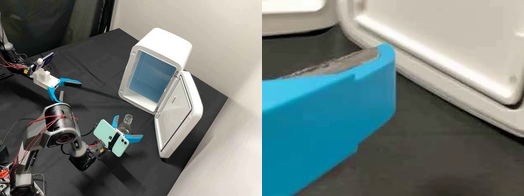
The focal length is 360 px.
Operator: Please report how much more distance separates the camera from pixel (292,7) than from pixel (394,40). Roughly is fine. Reply in plain English.
Robot: I'd say 7 cm.
Operator: Which is more close to camera, pixel (365,16) or pixel (496,74)? Reply in plain English.
Robot: The closer one is pixel (496,74).
Operator: Depth reading at pixel (305,10)? Roughly is fine. Reply in plain English.
Robot: About 41 cm from the camera.
